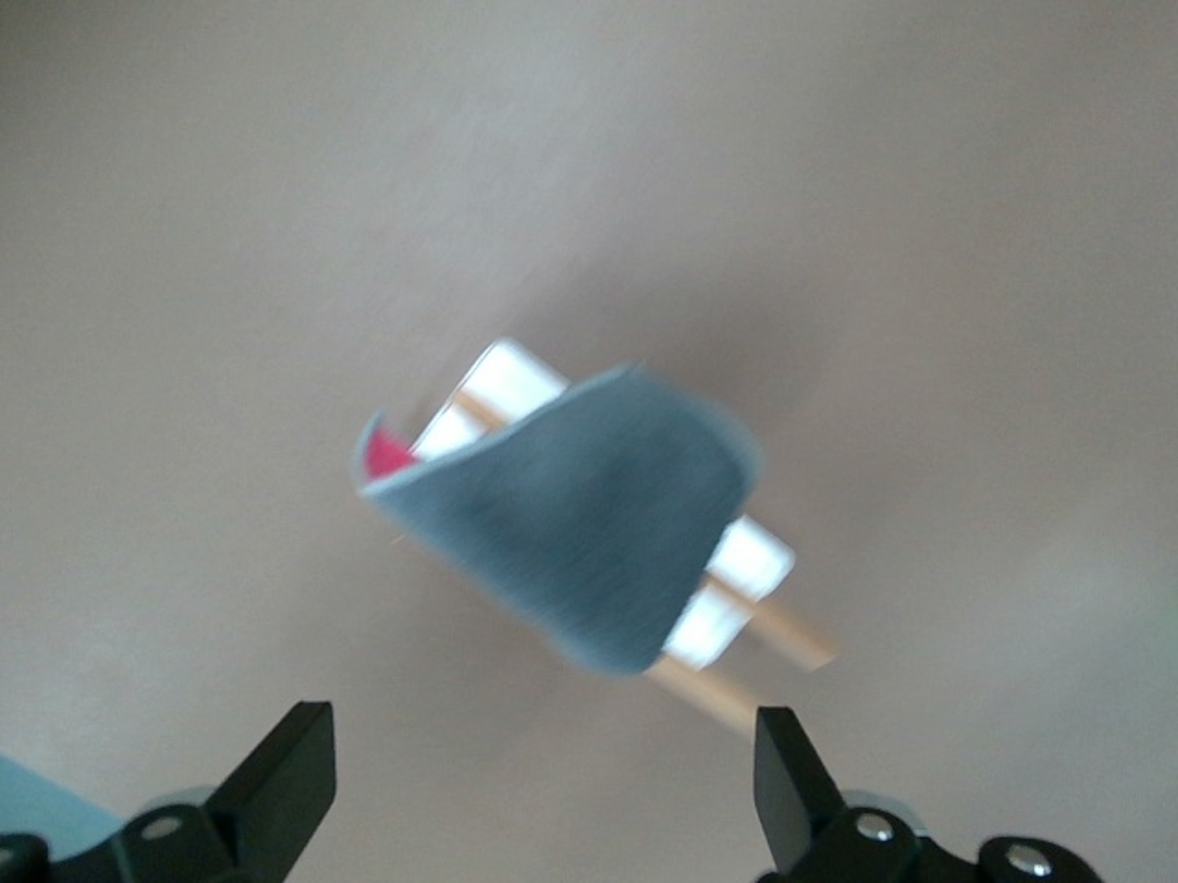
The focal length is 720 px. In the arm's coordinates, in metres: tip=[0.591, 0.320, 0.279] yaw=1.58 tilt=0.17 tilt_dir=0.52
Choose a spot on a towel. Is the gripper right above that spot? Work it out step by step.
Towel: pixel (580, 525)
Spot straight below the gripper: (541, 523)
Offset right in the image ~ 0.016 m
Offset up in the image ~ -0.002 m
Image right, in the arm's axes = (cos(yaw), sin(yaw)) = (cos(1.58), sin(1.58)) = (-0.009, 1.000)
Image up, in the arm's axes = (-sin(yaw), cos(yaw)) = (-1.000, -0.009)
Move = offset right * image right + offset up * image up = 0.016 * (-0.009, 1.000) + (-0.002) * (-1.000, -0.009) = (0.002, 0.016) m
New position = tip + move = (0.591, 0.320) + (0.002, 0.016) = (0.593, 0.336) m
Distance to move = sqrt(0.002**2 + 0.016**2) = 0.016 m
Lined up (within 0.02 m)? 0.016 < 0.02, so yes
